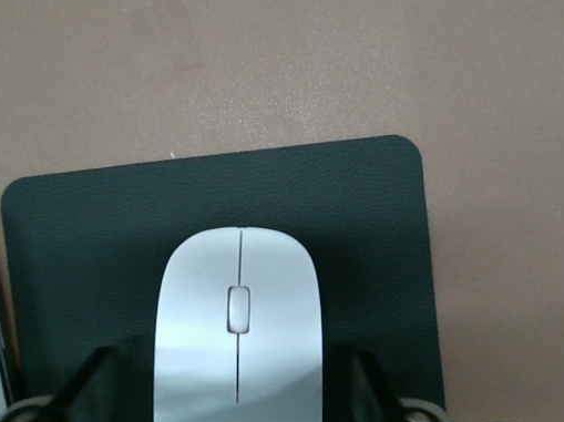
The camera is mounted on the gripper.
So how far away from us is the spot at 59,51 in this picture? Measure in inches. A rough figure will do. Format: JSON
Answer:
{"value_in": 6}
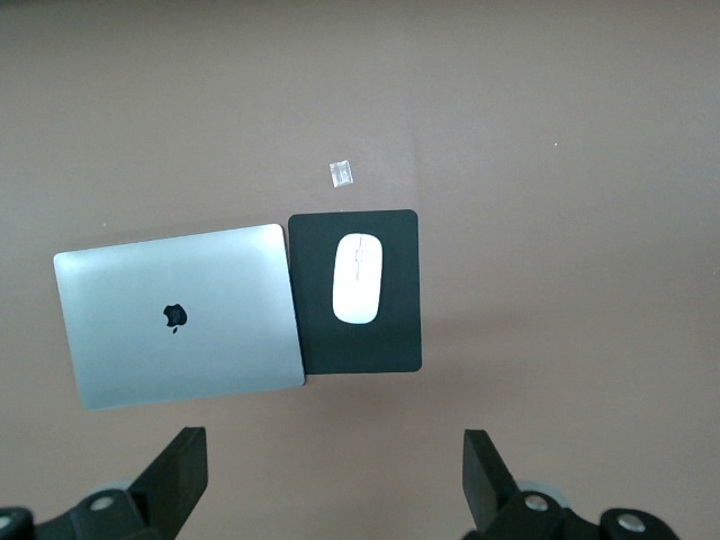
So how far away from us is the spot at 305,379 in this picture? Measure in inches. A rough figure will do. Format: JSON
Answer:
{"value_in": 22}
